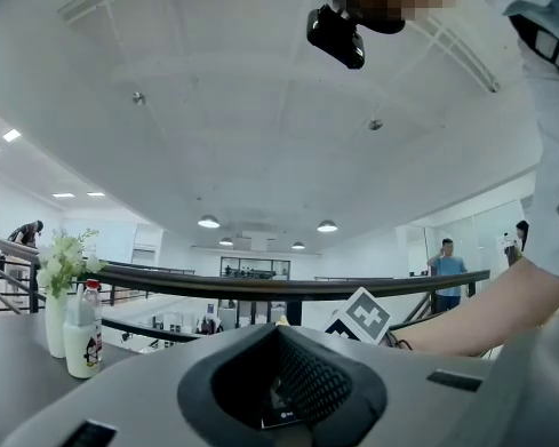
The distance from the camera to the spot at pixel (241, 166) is 3.9 m.
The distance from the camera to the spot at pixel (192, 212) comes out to 5.3 m.
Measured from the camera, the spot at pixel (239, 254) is 6.5 m away.
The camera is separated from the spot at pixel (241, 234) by 6.4 m.
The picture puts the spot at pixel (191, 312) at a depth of 6.4 m.
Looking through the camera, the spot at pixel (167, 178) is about 3.6 m away.
